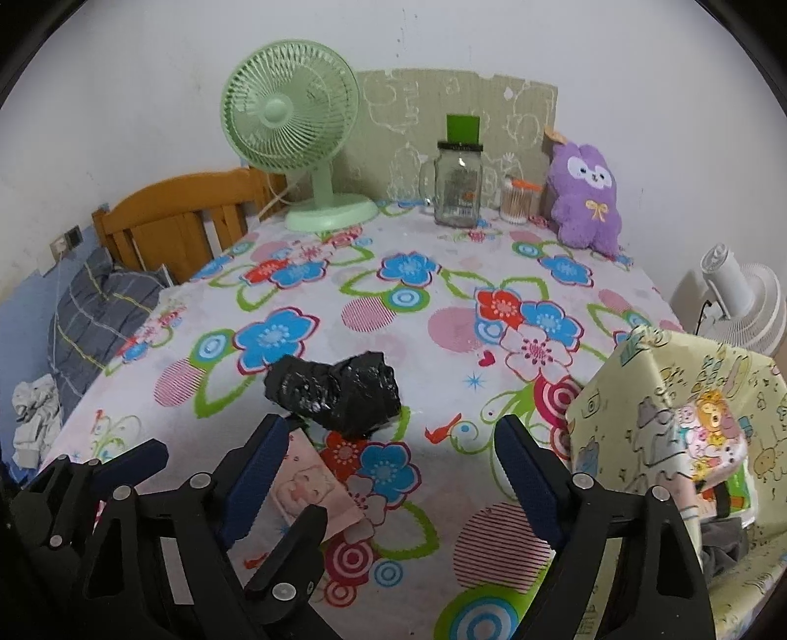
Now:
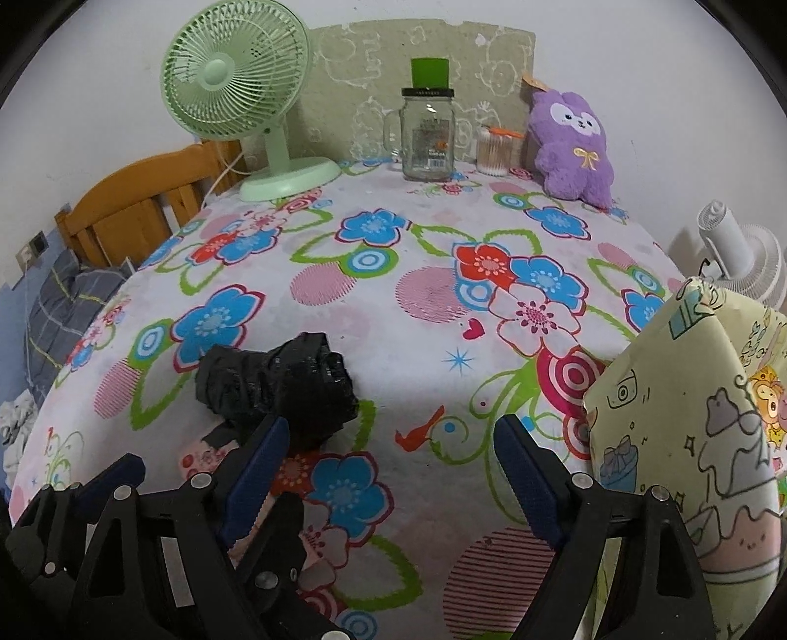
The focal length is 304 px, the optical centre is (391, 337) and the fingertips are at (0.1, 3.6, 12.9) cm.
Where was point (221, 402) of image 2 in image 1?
[291, 400]
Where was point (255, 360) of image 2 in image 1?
[321, 369]
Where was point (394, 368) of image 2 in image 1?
[425, 383]
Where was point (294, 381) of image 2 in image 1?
[359, 385]
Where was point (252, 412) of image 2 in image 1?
[317, 408]
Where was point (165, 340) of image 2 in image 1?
[228, 347]
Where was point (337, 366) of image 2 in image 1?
[390, 376]
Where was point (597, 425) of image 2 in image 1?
[574, 431]
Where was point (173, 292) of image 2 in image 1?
[231, 306]
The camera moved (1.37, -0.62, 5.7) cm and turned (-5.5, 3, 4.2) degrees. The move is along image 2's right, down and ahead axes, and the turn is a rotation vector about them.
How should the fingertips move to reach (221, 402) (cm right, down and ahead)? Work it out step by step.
In image 1: (291, 400)
Lens distortion: too large to triangulate
Depth by eye ~ 13.8 cm
Right of the camera ~ -8.8 cm
Down from the camera ~ 3.4 cm
Offset = (right, down, depth) - fingertips = (-8.8, 3.4, 13.8) - (0.1, 3.6, 12.9) = (-8.9, -0.2, 0.9) cm
Between the fingers? no
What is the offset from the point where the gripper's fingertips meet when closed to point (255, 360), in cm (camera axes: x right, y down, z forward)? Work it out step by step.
In image 1: (321, 369)
Lens distortion: too large to triangulate
Depth by eye ~ 14.9 cm
Right of the camera ~ -7.2 cm
Down from the camera ~ 1.2 cm
Offset = (right, down, depth) - fingertips = (-7.2, 1.2, 14.9) - (0.1, 3.6, 12.9) = (-7.3, -2.4, 2.0) cm
Between the fingers? no
